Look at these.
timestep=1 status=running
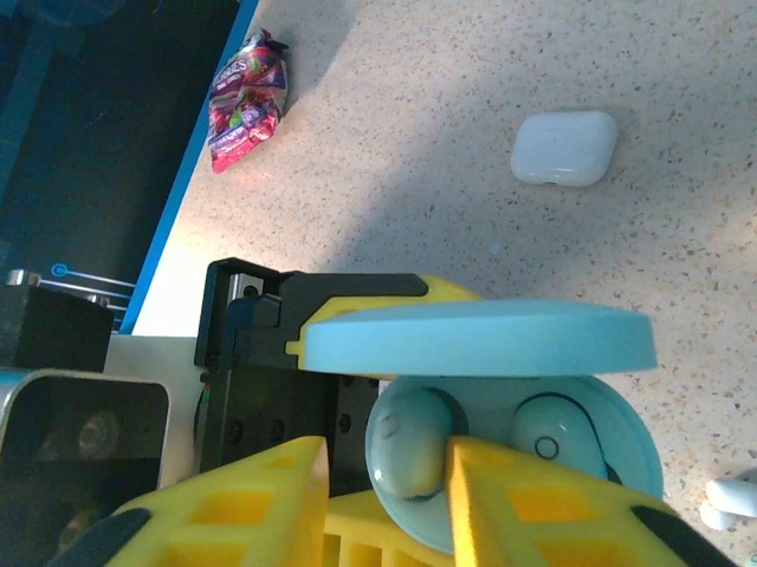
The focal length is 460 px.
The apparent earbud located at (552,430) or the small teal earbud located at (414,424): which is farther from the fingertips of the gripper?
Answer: apparent earbud
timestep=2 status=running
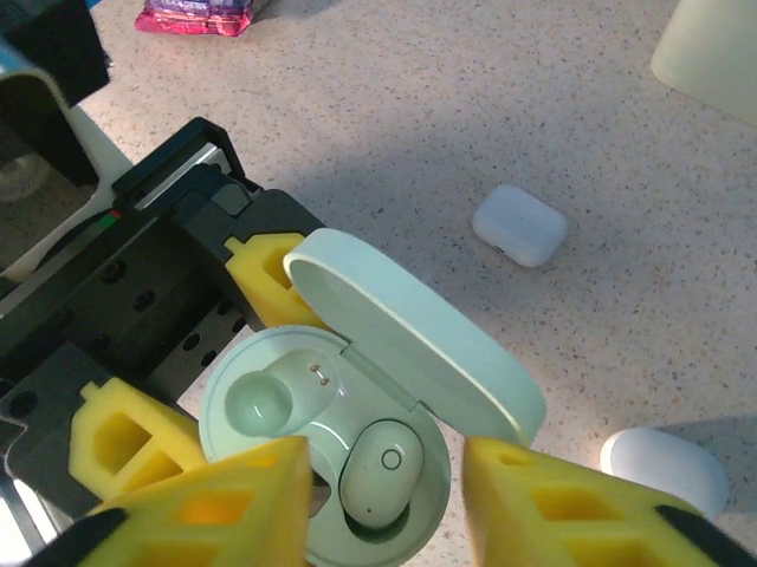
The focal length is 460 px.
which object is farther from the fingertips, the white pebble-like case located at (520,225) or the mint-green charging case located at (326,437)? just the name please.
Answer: white pebble-like case
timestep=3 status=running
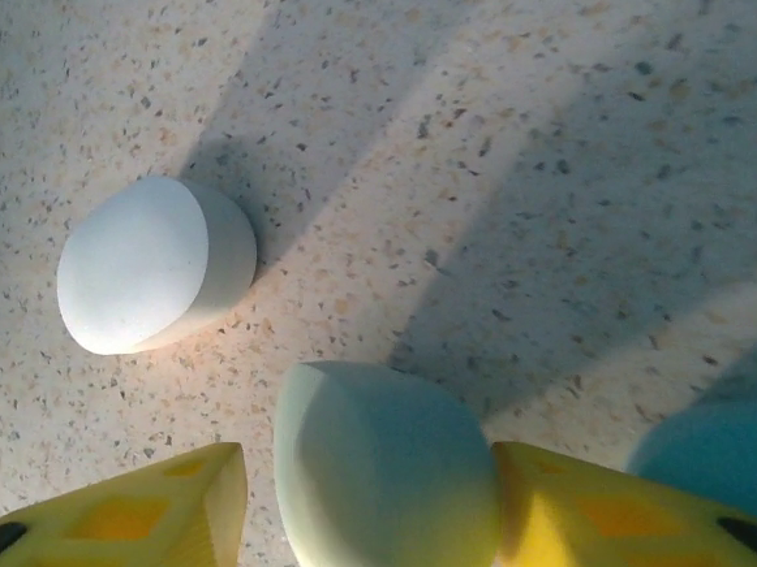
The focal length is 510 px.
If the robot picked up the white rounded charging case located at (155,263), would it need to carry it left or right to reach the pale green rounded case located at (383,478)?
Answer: right
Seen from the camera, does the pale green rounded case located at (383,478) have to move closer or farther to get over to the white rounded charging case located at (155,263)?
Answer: farther
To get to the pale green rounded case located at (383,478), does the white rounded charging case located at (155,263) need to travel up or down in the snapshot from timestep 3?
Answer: down
